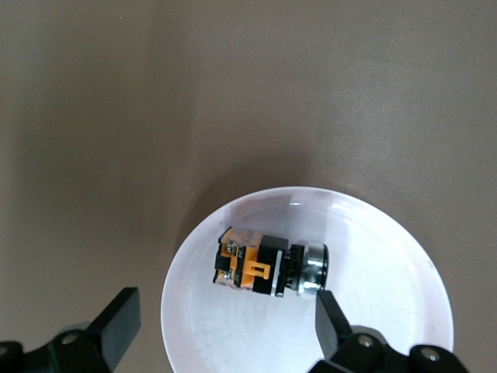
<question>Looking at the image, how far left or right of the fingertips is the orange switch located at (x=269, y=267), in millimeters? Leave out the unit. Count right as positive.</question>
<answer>22</answer>
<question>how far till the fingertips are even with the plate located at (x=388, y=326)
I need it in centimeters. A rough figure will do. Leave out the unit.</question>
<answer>3</answer>
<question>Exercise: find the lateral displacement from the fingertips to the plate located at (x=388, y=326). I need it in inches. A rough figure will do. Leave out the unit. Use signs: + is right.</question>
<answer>4</answer>
